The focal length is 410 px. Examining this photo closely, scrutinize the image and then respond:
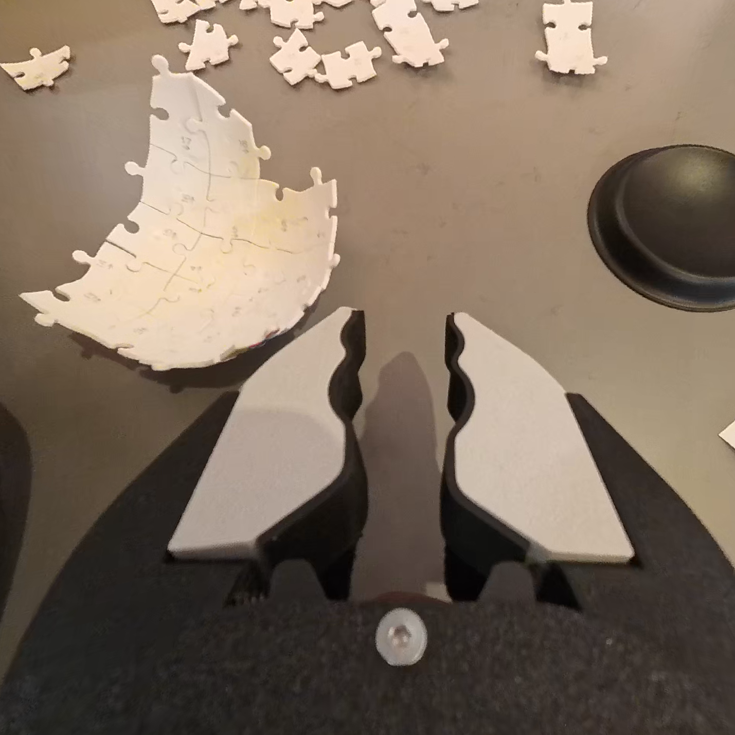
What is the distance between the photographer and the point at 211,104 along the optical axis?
17.7 centimetres

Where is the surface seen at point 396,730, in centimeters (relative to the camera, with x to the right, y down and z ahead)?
(0.3, 3.7, 4.4)

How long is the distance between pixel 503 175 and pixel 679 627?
0.675ft

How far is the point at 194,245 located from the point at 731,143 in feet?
0.906

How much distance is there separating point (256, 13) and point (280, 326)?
228mm

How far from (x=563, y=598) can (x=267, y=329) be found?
0.140 metres

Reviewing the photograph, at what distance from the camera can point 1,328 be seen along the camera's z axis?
0.712ft

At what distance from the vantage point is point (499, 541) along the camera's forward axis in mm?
66

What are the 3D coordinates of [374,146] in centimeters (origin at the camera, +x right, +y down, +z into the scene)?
(0.5, -12.1, 22.0)

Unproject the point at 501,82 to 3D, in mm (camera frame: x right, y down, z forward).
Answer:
(76, -162, 221)

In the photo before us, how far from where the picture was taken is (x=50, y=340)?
211mm

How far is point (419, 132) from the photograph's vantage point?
218 mm

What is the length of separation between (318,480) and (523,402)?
0.152 feet

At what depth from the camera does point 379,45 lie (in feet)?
0.787

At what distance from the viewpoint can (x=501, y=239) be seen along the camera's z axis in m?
0.195

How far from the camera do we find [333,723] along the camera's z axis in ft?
0.147

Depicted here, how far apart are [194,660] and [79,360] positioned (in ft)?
0.643

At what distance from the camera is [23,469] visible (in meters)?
0.195
